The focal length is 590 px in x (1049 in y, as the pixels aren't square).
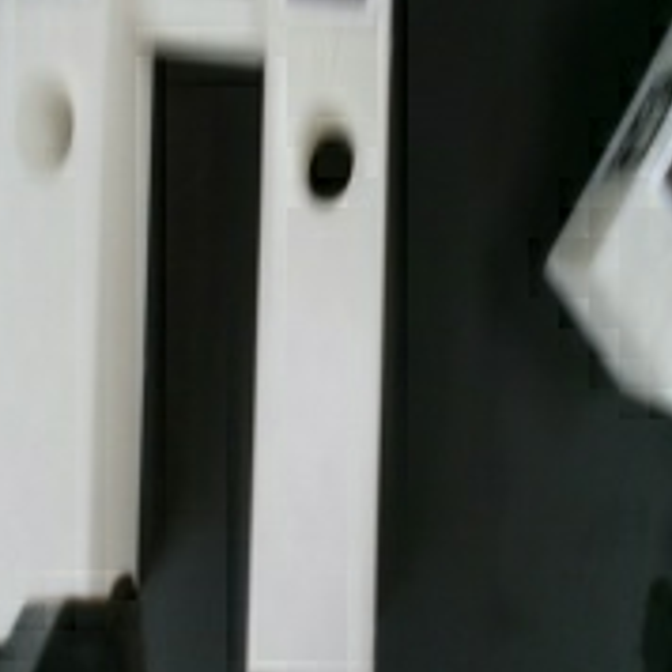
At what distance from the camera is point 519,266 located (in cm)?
17.2

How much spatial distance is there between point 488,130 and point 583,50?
0.098ft

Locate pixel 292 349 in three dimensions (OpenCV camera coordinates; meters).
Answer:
(-0.011, 0.002, 0.146)

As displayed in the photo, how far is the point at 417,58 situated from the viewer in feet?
0.57

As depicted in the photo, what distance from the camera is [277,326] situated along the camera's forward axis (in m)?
0.15

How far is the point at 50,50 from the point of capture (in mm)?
153

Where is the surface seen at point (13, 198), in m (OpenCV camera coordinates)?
(-0.081, -0.020, 0.153)

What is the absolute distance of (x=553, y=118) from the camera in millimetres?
171

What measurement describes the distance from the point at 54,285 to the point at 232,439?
53mm

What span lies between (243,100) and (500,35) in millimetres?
76

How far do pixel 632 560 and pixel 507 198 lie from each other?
68mm

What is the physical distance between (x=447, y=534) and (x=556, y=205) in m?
0.06

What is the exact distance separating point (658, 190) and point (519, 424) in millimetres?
52

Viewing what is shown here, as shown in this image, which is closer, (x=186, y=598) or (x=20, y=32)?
(x=20, y=32)

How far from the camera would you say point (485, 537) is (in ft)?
0.56

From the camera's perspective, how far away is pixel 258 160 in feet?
0.58

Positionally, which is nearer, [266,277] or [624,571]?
[266,277]

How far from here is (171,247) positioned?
17.9cm

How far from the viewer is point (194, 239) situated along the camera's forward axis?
0.587 feet

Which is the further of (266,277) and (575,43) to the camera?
(575,43)

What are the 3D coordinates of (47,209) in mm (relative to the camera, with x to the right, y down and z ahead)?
(-72, -18, 152)
